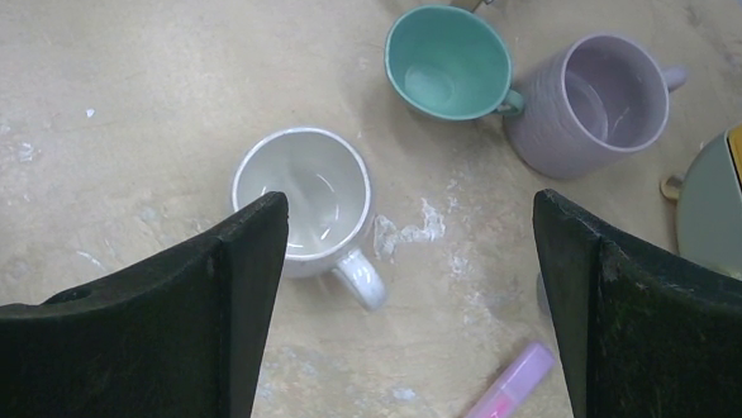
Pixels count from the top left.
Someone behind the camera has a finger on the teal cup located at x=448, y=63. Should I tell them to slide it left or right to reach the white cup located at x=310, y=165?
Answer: Left
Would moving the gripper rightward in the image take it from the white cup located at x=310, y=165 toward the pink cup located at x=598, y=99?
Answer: Yes
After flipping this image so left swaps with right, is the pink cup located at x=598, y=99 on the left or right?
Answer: Left
